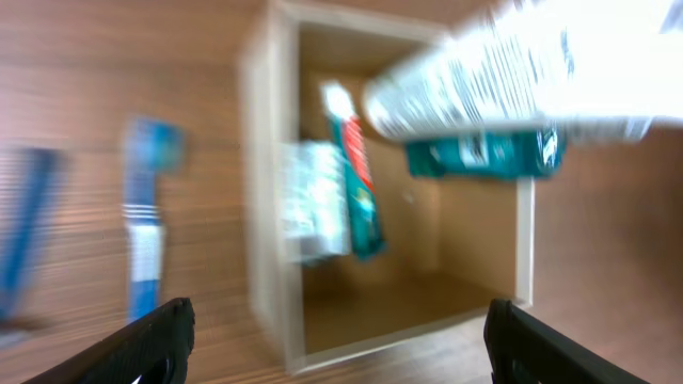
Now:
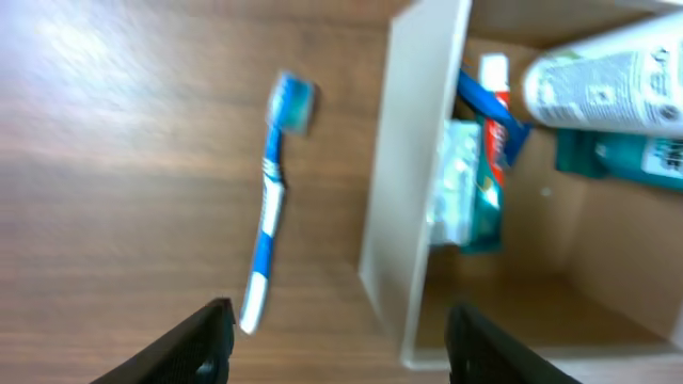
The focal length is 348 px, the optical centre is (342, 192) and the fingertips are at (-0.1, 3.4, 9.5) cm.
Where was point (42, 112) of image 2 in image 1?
out of view
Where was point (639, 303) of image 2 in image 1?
[492, 273]
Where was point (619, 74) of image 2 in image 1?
[421, 90]
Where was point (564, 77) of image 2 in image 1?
[389, 97]
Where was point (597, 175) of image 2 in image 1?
[438, 174]
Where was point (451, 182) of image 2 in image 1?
[320, 198]
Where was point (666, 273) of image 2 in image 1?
[501, 243]
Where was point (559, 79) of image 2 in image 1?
[386, 99]
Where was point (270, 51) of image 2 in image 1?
[125, 98]
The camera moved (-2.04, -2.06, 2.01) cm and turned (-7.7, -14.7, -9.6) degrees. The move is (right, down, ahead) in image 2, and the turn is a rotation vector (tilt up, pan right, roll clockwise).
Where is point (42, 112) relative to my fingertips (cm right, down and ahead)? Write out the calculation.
Same point in image 1: out of view, so can't triangulate
Depth by eye: about 21.1 cm
Right of the camera: about -18.5 cm
Down from the camera: about -4.9 cm
Offset = (right, down, depth) - fingertips = (-18.5, -4.9, 21.1) - (-0.1, 3.4, 9.5) = (-18.4, -8.3, 11.6) cm
If I closed now, would that point be between the fingertips? no
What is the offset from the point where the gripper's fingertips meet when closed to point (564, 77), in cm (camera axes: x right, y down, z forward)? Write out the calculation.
Same point in image 1: (389, 97)
Lens distortion: small
With the camera's turn undone = (389, 97) rotated by (7.7, 14.7, 9.6) degrees = (512, 53)
Disparity in x = 512 - 564 = -52 px
Pixels from centre = 512 - 342 = 170 px
Depth = (focal length * move right - pixels from centre * move ahead) / disparity = (348 * (-2.04) - 170 * 2.01) / (-52) = (-709.92 - 341.7) / (-52) = -1051.62 / (-52) = 20.2 cm
Right of the camera: about 13.0 cm
Down from the camera: about -6.8 cm
Offset = (right, down, depth) - fingertips = (13.0, -6.8, 20.2) - (-0.1, 3.4, 9.5) = (13.1, -10.2, 10.7) cm
If I closed now, would that point be between the fingertips? no
